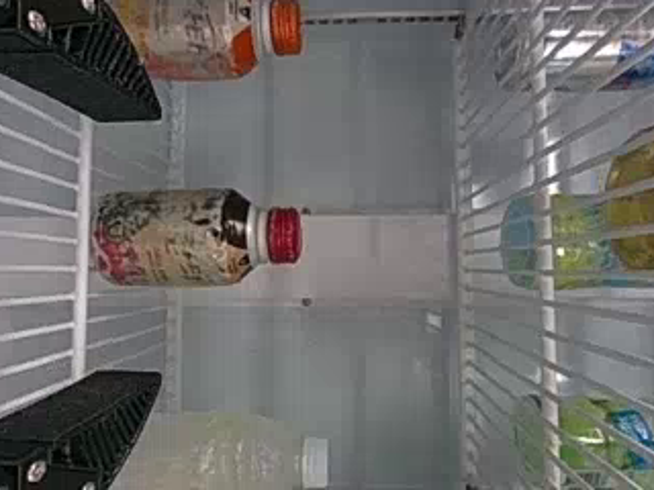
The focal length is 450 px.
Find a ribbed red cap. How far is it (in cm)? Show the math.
Location: (285, 235)
Endpoints: (285, 209), (285, 262)
Apparent size = 262 - 209 = 53 px
Real size ≈ 3.4 cm
Distance from the camera = focal length · real size / apparent size = 450 · 3.4 / 53 = 28.9 cm
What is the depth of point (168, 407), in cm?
42.6
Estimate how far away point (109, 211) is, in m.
0.279
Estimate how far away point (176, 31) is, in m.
0.287
